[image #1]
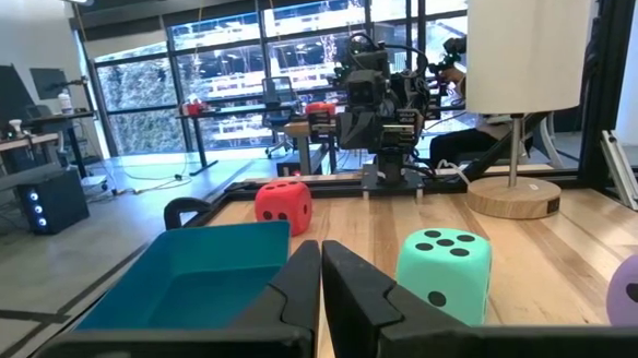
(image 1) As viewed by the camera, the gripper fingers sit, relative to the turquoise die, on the left.
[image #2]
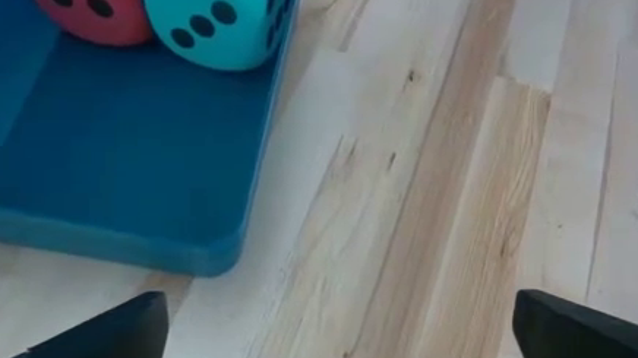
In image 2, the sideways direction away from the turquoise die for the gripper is right.
